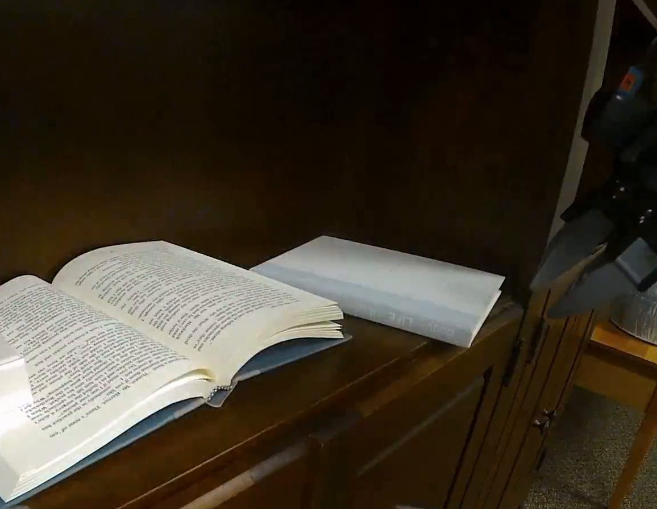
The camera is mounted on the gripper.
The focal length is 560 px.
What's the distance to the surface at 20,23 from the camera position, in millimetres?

429 millimetres

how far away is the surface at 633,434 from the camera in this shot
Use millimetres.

1880 millimetres

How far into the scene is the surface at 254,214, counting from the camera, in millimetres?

721 millimetres

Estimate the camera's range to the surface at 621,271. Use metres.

0.382 metres

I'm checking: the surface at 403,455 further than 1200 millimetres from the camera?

nope

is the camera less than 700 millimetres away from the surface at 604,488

nope

